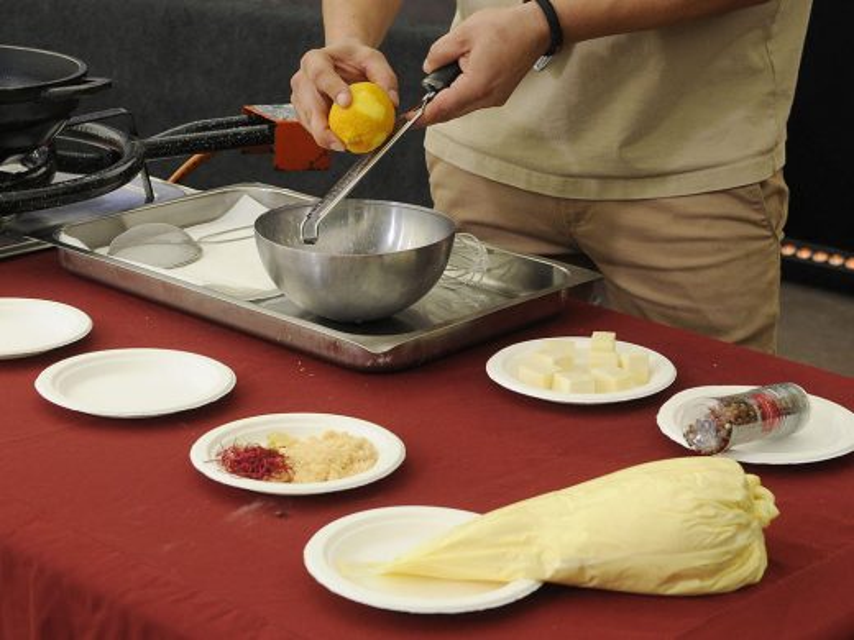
Query: closer one? the khaki trousers at (647, 246) / the plate with butter cube at (582, 370)
Result: Going with the plate with butter cube.
Query: What's the span of the plate with butter cube at (582, 370) along its longest direction?
Result: Estimated 17 cm.
Query: Need to know how long the piping bag at (618, 534) is before moving on.
Result: I'd put the piping bag at (618, 534) at 31 cm.
Query: Okay, and how long is the stainless steel bowl at (357, 256)?
Result: My estimate is 18 cm.
Query: How long does the small white plate at (388, 542) measure from end to end?
Result: Approximately 18 cm.
Query: longest dimension the metal tray at (311, 332)
Result: 49 cm, roughly.
